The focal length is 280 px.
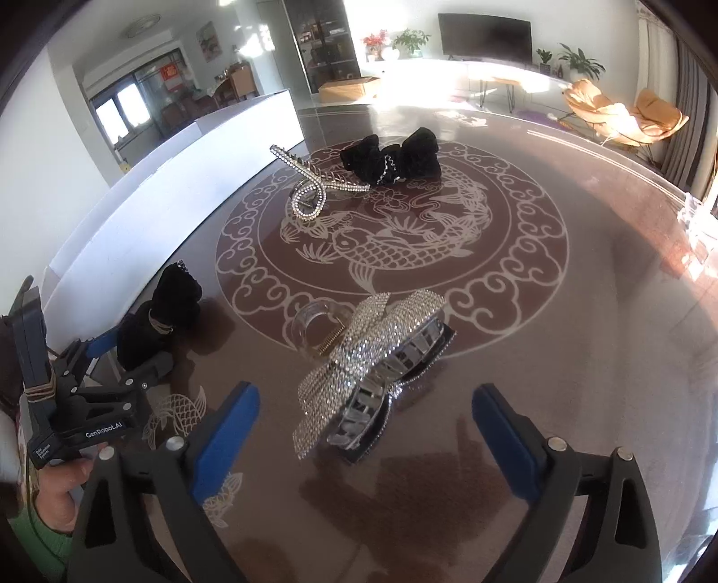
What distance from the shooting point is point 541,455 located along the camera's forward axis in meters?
0.061

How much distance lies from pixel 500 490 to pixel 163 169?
41.3 centimetres

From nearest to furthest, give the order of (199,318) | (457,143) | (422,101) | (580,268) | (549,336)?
(549,336) < (580,268) < (199,318) < (457,143) < (422,101)

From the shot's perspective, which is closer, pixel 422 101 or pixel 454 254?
pixel 454 254

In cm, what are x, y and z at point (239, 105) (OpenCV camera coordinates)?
(-23.0, -37.6, 37.1)

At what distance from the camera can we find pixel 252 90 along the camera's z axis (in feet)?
10.086

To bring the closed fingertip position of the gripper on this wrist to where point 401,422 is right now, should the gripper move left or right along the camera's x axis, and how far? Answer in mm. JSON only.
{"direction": "right", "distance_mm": 19}

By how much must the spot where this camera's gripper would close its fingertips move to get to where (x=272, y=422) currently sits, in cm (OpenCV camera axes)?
(-5.6, 3.3, 2.1)

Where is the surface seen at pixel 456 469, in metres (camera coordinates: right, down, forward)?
(0.048, 0.083, 0.118)

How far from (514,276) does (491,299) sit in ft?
0.099

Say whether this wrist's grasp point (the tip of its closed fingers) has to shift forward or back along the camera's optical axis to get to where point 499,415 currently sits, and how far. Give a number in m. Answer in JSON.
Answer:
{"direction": "back", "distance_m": 0.044}

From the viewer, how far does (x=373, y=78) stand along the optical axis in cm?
216.1

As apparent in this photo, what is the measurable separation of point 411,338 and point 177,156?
0.330m

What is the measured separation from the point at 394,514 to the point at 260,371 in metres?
0.122

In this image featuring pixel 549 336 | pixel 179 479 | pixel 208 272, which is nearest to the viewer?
pixel 179 479

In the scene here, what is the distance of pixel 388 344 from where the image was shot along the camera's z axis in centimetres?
12.2

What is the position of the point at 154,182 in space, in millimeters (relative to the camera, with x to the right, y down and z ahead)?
(-240, -144, 225)

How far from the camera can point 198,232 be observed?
299 mm

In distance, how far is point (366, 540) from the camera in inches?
4.08

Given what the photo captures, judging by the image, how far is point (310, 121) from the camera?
481 millimetres

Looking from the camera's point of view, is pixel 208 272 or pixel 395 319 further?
pixel 208 272

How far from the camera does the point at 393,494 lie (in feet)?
0.383

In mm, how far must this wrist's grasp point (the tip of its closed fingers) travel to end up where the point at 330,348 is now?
50

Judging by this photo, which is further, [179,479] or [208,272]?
[208,272]

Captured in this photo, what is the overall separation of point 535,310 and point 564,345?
31 millimetres

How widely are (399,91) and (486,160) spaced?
9.541 ft

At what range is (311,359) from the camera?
17.0 centimetres
